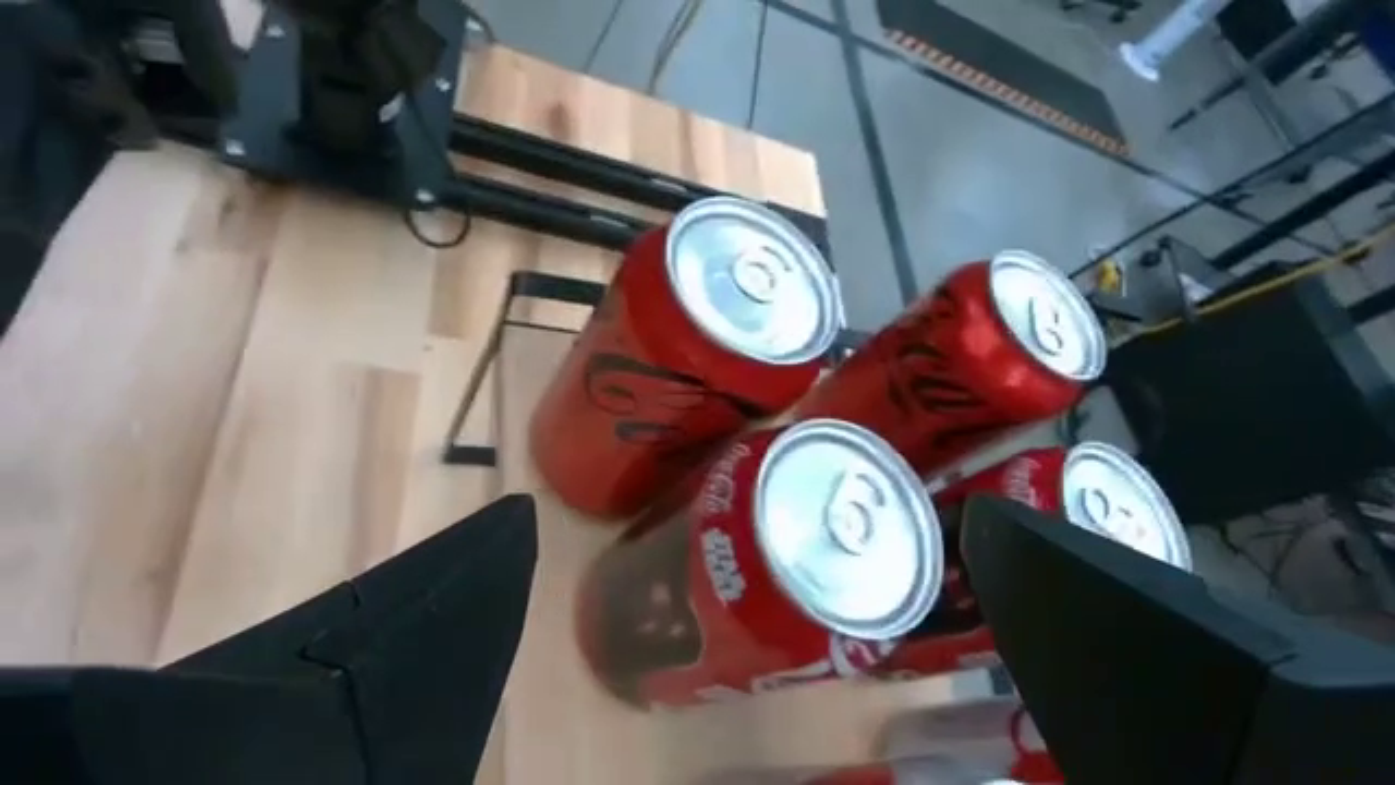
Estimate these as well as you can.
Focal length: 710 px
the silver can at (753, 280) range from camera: 19.3 centimetres
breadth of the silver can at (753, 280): 5.4 centimetres
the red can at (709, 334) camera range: 17.8 centimetres
